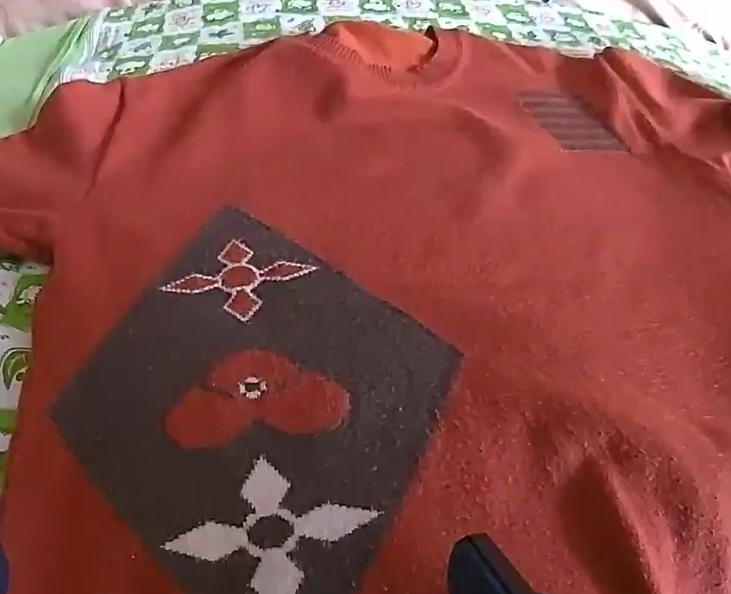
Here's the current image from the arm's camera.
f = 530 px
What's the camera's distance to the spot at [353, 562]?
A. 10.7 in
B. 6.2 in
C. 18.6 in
B. 6.2 in
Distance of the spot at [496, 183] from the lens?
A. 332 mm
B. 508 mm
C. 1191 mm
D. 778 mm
A. 332 mm
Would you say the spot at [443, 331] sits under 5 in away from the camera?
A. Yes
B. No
B. No
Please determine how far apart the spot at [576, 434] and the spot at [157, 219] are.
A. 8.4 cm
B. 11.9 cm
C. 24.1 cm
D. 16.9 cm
C. 24.1 cm
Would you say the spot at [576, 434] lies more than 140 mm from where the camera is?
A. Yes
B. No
A. Yes
